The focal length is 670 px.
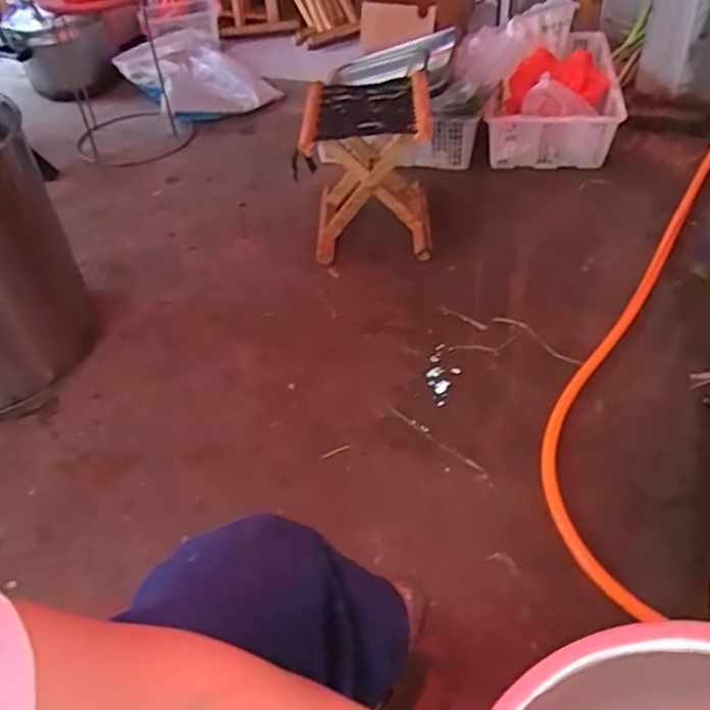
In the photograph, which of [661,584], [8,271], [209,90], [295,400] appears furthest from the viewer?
[209,90]

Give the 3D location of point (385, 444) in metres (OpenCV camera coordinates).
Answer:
(0.052, 0.155, 1.160)

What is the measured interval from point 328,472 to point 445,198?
1005 millimetres

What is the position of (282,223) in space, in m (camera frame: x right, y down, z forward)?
(-0.185, -0.332, 1.693)

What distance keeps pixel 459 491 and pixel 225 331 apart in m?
0.63

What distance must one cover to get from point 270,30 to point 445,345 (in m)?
1.62

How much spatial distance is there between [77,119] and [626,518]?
2265 mm

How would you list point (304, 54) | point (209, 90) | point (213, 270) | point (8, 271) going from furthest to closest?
point (304, 54), point (209, 90), point (213, 270), point (8, 271)

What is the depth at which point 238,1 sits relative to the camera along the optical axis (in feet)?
7.43

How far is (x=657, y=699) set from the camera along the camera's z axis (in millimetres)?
730

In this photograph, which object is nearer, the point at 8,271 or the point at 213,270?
the point at 8,271

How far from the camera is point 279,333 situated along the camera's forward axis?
4.698 feet

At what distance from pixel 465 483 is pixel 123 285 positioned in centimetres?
93.2

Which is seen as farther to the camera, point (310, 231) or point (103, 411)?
point (310, 231)

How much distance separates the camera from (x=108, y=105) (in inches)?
91.76

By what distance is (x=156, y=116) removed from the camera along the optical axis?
211.8 cm

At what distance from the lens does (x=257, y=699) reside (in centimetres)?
34.4

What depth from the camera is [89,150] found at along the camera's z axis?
2.11 metres

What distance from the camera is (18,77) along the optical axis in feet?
8.14

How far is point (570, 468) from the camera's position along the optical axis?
113.5 cm

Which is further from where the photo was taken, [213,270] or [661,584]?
[213,270]

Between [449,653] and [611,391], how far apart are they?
0.58 metres

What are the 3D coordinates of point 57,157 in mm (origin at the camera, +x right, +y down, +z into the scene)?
(-930, -617, 2091)
